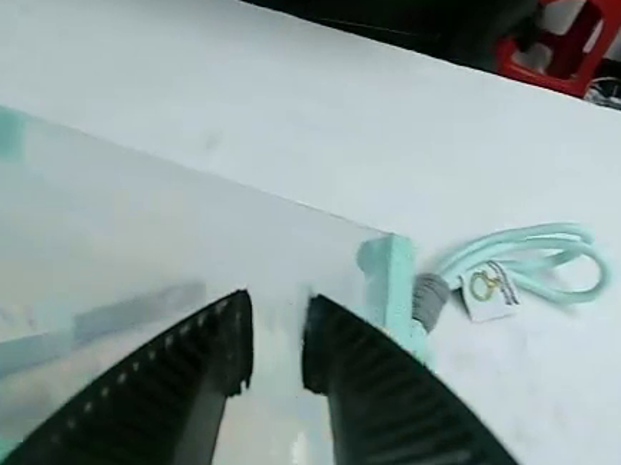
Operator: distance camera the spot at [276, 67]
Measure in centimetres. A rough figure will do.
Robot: 39cm
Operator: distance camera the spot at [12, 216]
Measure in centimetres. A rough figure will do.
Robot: 26cm
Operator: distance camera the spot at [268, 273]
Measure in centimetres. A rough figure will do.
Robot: 27cm
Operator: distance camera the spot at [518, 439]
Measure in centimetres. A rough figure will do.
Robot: 25cm
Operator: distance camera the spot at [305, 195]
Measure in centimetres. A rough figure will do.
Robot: 31cm
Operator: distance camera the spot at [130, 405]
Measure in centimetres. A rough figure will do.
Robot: 10cm
